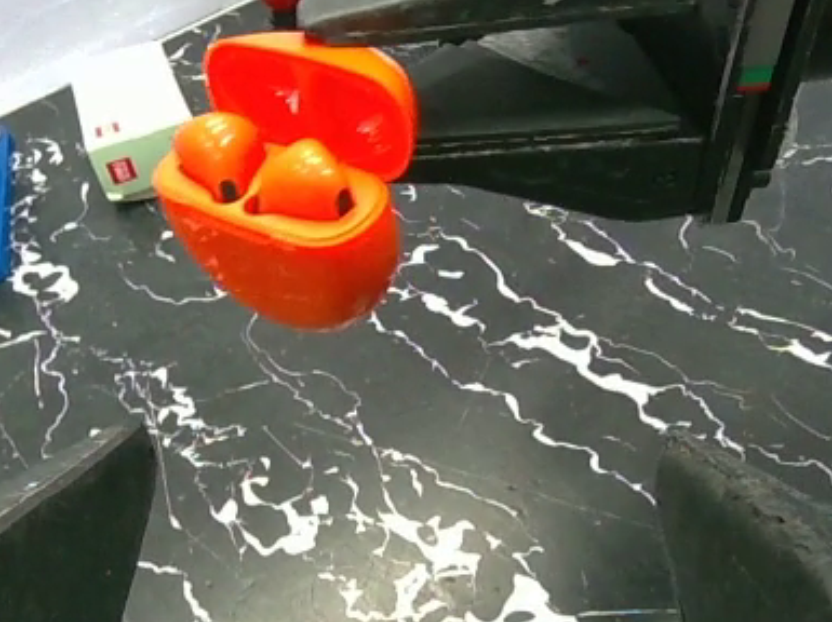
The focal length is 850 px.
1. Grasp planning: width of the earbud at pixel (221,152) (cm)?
Something like 1.5 centimetres.
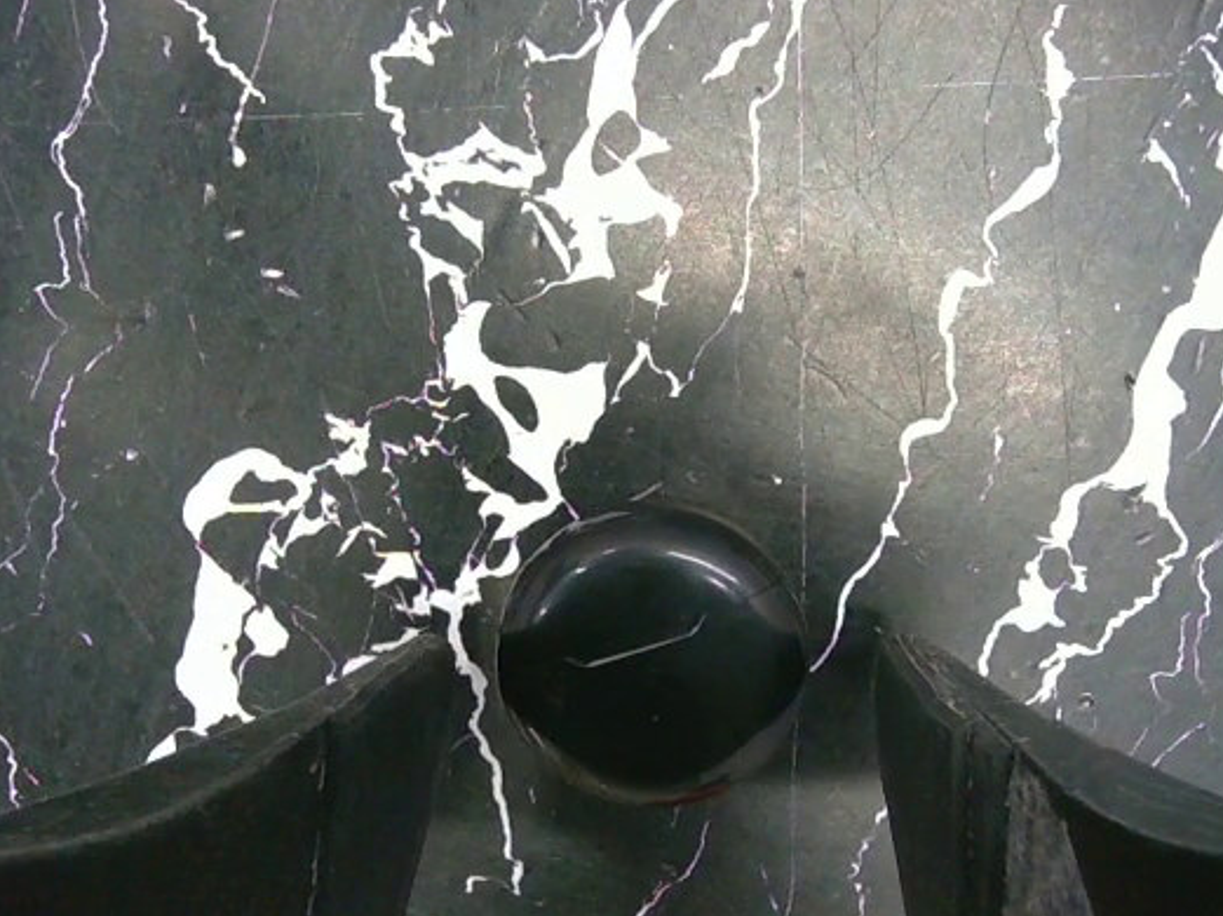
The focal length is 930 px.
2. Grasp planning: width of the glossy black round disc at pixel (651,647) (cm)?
Something like 4.9 centimetres.
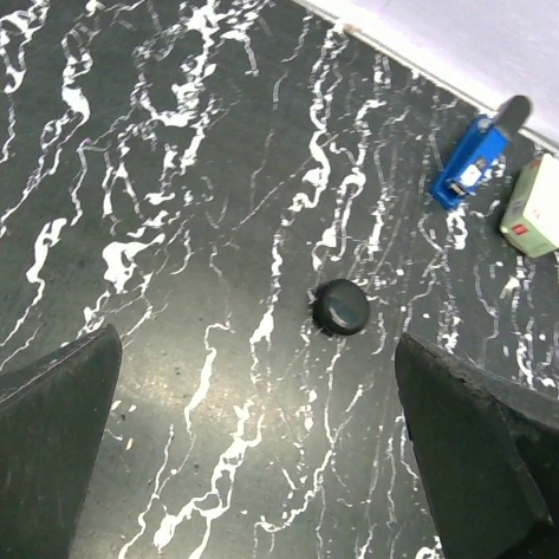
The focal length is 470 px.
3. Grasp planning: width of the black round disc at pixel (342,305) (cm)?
Something like 4.9 centimetres.
